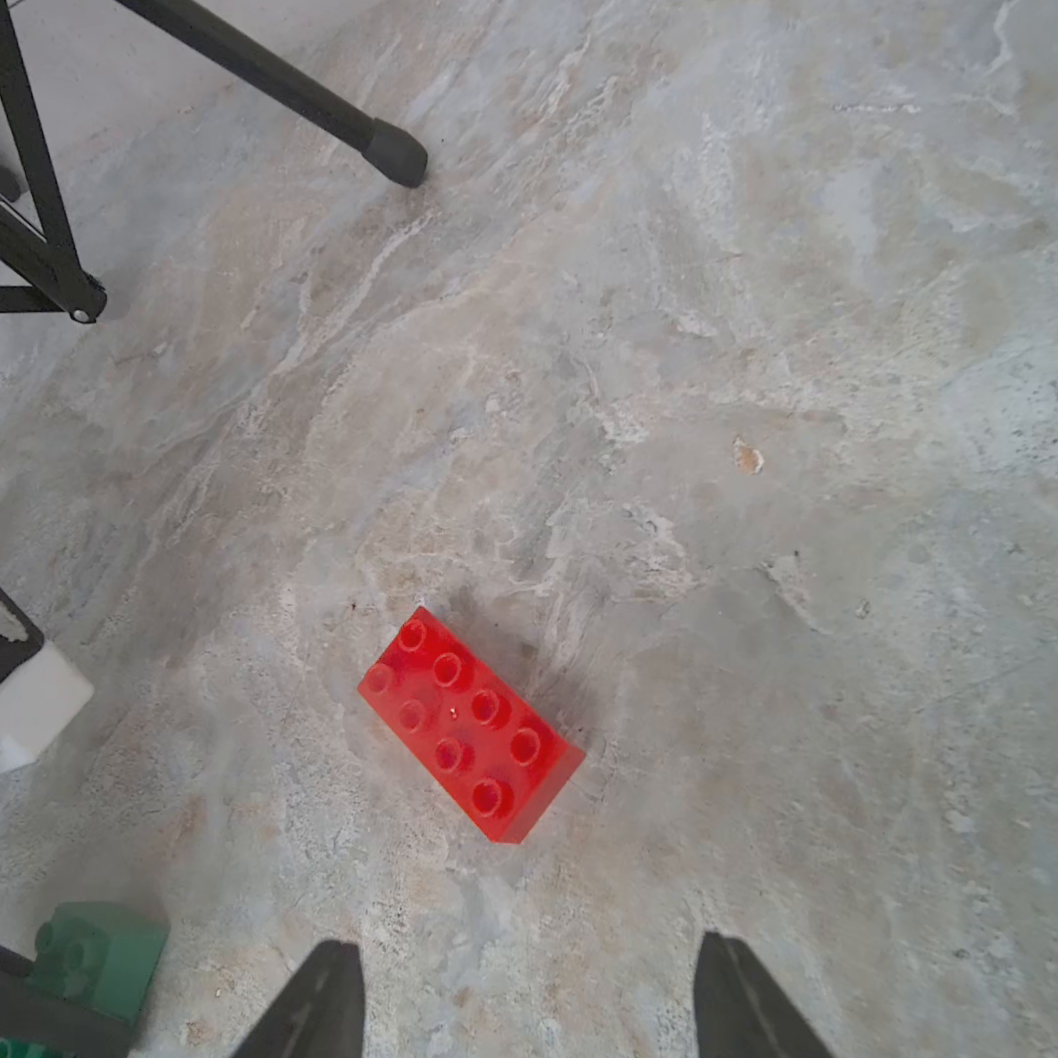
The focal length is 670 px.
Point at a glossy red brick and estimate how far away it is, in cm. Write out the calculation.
Position in the image: (477, 736)
Edge pixels: (383, 654), (546, 805)
Size in the image = sqrt((546 - 383)^2 + (805 - 654)^2) = 222 px
Physical size: about 6.5 cm
Depth = focal length * physical size / size in the image = 670 * 6.5 / 222 = 19.6 cm
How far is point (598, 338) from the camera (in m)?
0.240
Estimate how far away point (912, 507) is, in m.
0.185
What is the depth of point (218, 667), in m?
0.255
